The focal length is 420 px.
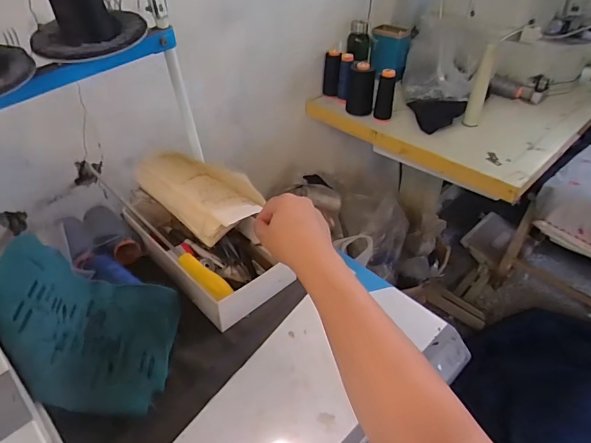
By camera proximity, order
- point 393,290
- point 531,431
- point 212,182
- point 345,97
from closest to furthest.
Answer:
point 393,290 → point 212,182 → point 345,97 → point 531,431

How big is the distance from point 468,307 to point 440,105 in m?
0.71

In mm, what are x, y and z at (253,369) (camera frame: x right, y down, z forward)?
(-49, 171, 480)

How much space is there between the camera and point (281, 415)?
0.44 meters

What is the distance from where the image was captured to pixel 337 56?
1004 millimetres

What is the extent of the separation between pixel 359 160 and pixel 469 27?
483mm

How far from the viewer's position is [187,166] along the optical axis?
2.033 feet

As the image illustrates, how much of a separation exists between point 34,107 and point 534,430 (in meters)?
1.45

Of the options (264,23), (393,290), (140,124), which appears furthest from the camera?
(264,23)

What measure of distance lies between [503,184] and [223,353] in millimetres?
584

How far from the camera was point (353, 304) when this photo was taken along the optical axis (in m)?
0.38

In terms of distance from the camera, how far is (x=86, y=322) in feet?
1.51

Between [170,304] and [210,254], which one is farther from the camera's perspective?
[210,254]

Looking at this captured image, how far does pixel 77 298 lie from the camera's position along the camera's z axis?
47.4cm

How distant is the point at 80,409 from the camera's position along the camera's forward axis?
0.40 meters

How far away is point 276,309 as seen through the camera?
21.22 inches

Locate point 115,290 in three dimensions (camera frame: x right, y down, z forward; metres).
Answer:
(-0.216, 0.082, 0.497)

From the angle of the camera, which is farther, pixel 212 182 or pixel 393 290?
pixel 212 182

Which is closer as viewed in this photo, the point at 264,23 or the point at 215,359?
the point at 215,359

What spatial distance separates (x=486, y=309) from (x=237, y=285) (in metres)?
1.20

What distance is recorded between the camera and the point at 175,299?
502 mm

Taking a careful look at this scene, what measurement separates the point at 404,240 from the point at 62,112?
0.89 m

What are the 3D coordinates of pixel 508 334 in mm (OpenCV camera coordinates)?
(762, 402, 1482)
